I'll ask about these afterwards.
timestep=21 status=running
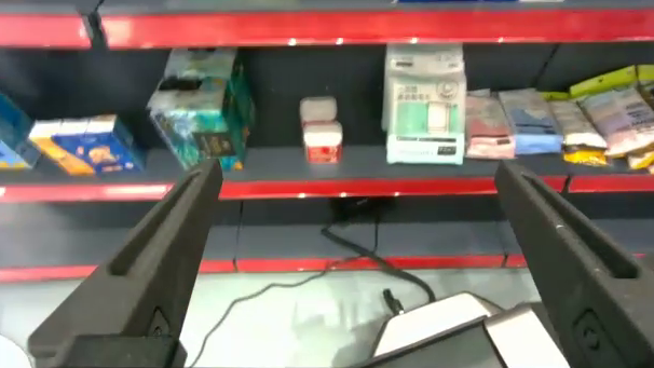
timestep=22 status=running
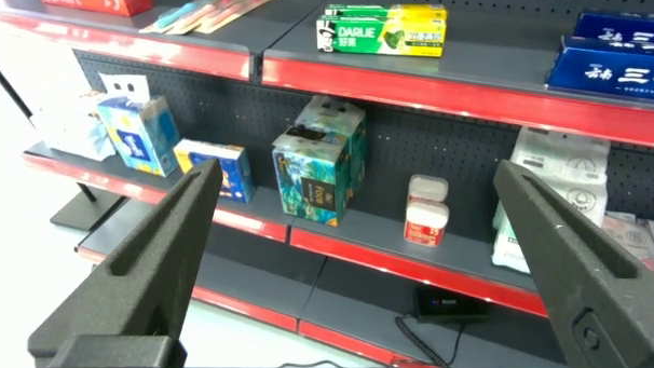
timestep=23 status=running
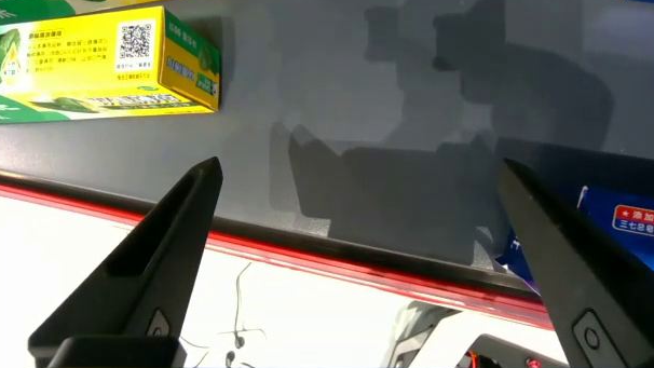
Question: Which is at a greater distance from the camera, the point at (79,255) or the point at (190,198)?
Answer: The point at (79,255)

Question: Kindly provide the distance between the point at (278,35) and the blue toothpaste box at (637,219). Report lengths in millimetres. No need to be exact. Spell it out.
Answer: One hundred sixty-four millimetres

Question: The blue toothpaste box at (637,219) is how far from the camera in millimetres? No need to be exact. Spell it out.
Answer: One hundred millimetres

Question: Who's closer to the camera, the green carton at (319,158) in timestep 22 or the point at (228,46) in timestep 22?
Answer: The point at (228,46) in timestep 22

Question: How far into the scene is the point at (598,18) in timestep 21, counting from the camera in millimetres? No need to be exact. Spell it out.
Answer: Four hundred sixty-five millimetres

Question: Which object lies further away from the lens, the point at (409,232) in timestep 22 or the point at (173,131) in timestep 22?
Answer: The point at (173,131) in timestep 22

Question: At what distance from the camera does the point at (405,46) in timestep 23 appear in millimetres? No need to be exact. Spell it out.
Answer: One hundred sixty-seven millimetres

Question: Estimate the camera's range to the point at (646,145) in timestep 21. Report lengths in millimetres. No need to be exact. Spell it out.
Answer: Seven hundred eighty-six millimetres

